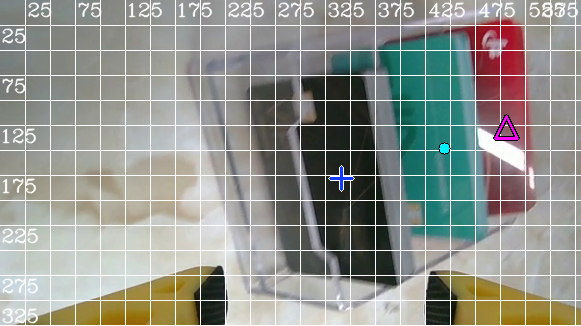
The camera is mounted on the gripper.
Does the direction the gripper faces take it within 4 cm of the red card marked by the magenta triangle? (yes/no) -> no
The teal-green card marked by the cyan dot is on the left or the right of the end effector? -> right
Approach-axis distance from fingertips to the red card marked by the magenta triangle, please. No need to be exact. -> roughly 9 cm
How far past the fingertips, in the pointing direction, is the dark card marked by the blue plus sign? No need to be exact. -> roughly 6 cm
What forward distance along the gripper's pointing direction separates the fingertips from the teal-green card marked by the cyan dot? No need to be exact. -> roughly 8 cm
